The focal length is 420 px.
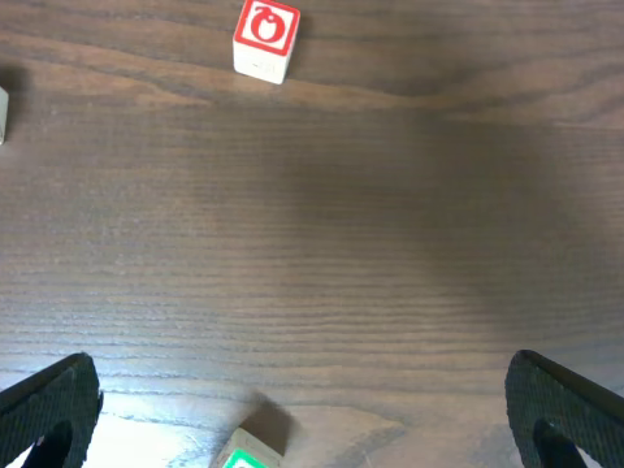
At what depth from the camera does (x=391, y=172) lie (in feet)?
0.82

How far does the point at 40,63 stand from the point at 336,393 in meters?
0.25

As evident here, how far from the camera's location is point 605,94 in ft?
0.92

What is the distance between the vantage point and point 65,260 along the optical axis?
21.6cm

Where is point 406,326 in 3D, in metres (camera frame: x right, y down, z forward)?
(0.053, 0.052, 0.239)

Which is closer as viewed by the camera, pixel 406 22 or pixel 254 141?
pixel 254 141

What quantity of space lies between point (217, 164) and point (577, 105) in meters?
0.23

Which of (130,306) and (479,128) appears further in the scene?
(479,128)

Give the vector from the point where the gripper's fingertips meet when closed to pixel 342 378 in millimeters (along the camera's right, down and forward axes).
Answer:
(20, 44, 135)

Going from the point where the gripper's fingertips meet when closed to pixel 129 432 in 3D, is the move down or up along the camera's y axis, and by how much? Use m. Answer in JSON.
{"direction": "down", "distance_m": 0.066}

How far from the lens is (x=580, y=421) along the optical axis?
0.07 metres

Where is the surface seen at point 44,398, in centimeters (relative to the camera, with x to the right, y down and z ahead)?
(-5.0, 3.1, 7.7)

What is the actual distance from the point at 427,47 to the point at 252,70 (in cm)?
11.2

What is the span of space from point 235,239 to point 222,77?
96 mm

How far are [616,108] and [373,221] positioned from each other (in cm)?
18.5

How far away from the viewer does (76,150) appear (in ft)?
0.74

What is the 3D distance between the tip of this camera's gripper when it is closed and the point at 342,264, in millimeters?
147

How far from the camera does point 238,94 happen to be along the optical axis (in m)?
0.24

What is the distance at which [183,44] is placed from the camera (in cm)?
24.3

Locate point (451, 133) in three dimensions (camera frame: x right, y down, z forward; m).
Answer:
(0.085, -0.062, 0.261)

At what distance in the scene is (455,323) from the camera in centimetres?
24.4

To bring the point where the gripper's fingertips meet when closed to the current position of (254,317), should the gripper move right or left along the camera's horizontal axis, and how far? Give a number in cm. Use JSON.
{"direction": "left", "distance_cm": 2.8}

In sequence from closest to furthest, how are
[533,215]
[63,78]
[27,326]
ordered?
[27,326]
[63,78]
[533,215]

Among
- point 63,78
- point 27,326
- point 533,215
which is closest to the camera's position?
point 27,326

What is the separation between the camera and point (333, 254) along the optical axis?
0.24 m

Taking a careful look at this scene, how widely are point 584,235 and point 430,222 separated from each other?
0.10 meters
